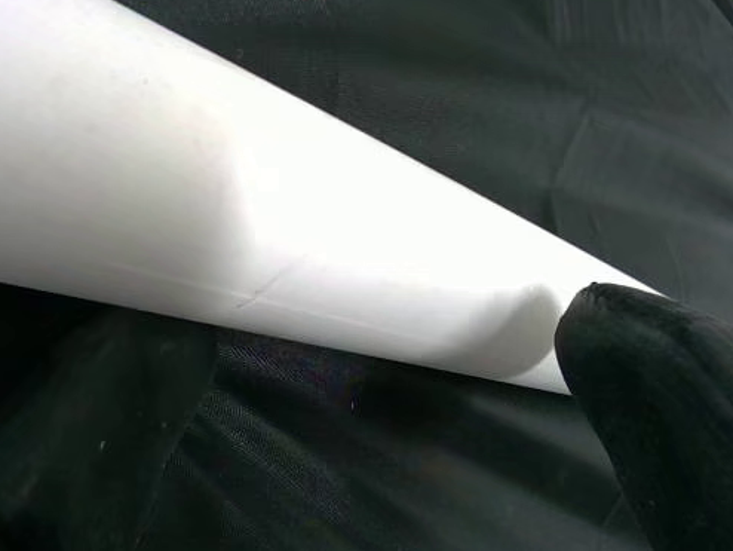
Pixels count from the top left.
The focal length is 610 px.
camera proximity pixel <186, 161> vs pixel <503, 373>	Pixel <186, 161>.
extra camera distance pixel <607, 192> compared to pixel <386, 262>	9.9 cm.
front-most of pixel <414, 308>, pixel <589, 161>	Pixel <414, 308>.
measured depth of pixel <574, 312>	9.2 cm.
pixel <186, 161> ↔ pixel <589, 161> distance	14.3 cm.
